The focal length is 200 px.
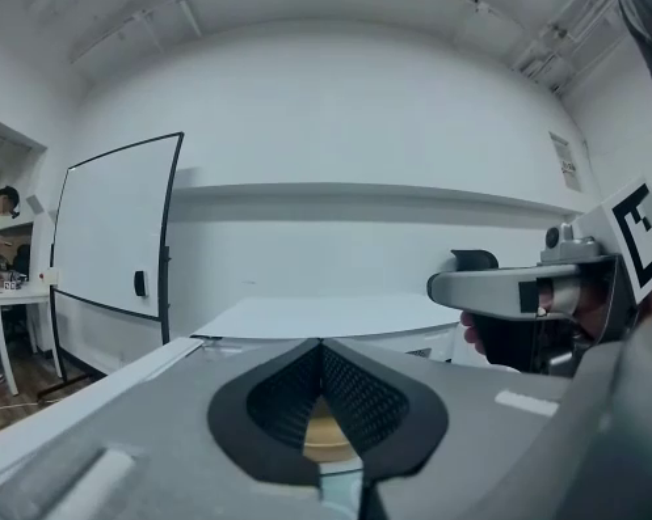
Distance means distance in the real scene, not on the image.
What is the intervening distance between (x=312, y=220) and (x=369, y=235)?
33.3 cm

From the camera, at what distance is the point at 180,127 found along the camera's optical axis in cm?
93.3

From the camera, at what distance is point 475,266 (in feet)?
3.19

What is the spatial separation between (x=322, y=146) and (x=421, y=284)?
3.208 ft

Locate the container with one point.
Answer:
(324,431)

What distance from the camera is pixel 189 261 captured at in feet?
3.48

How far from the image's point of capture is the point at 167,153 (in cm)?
74.3

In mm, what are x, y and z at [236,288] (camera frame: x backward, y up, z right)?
(-1070, -171, -508)

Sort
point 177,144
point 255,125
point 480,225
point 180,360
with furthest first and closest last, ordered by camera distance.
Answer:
point 480,225, point 255,125, point 177,144, point 180,360

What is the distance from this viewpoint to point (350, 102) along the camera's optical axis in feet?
3.19

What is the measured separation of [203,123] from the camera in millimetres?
939

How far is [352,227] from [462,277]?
3.272ft

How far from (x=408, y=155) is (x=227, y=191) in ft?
3.44

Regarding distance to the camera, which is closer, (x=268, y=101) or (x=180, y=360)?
(x=180, y=360)

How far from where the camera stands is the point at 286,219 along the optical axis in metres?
1.09

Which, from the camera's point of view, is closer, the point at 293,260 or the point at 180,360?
the point at 180,360

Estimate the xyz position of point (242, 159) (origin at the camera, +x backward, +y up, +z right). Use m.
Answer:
(-0.938, 0.544, -0.457)

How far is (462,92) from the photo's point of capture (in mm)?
1007
